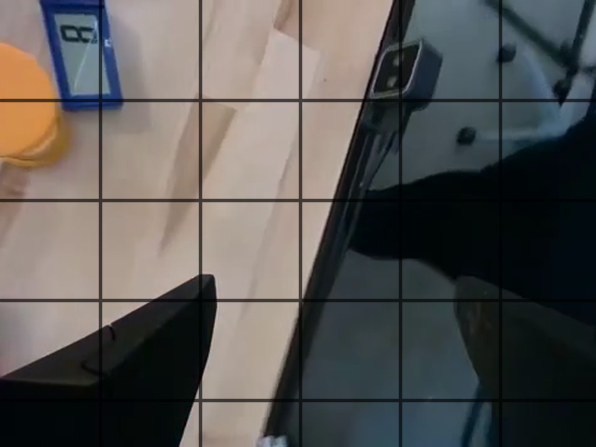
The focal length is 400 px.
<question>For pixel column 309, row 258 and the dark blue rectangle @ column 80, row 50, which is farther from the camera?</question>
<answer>pixel column 309, row 258</answer>
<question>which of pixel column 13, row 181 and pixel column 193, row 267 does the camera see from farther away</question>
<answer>pixel column 193, row 267</answer>
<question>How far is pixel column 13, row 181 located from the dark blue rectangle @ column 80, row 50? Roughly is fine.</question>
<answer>9 cm</answer>
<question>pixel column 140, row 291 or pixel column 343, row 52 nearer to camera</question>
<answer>pixel column 140, row 291</answer>
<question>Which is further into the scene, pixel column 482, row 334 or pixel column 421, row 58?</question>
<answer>pixel column 421, row 58</answer>
